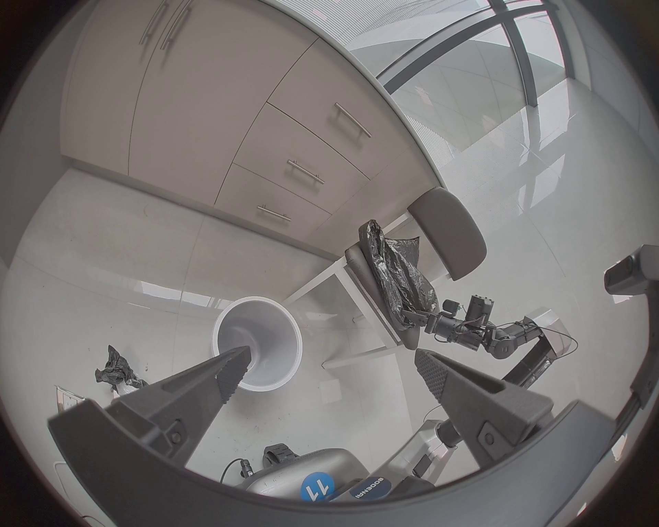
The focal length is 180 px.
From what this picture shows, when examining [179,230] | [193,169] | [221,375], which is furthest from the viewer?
[179,230]

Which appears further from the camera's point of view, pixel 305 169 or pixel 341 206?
pixel 341 206

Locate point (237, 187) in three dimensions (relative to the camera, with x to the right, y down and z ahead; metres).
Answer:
(-0.332, -0.276, 0.572)

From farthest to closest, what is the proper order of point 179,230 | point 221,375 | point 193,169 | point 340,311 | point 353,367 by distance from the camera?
point 340,311 → point 353,367 → point 179,230 → point 193,169 → point 221,375

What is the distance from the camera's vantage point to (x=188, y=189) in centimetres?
52.0

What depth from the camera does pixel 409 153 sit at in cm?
55.1

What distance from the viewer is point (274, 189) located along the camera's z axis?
61.3 cm

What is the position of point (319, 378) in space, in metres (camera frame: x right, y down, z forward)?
(-0.041, 0.503, 0.693)

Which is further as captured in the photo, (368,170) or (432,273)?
(432,273)

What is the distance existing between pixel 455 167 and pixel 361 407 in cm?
171.7

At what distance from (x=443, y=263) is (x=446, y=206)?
0.24m

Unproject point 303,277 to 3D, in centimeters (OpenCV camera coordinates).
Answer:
(-13.6, 7.2, 93.8)

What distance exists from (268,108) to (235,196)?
341 mm

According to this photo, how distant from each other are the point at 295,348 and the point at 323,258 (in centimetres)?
74.0

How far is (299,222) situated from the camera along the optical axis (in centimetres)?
78.2

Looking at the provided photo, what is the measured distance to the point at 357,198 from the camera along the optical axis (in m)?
0.71

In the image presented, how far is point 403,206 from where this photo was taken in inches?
30.94

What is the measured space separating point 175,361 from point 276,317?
1.157 feet

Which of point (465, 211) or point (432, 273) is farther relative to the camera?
point (432, 273)

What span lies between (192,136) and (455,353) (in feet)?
5.14

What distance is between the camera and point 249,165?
513 mm

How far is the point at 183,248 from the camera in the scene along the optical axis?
1.840ft

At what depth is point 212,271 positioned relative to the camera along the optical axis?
24.12 inches
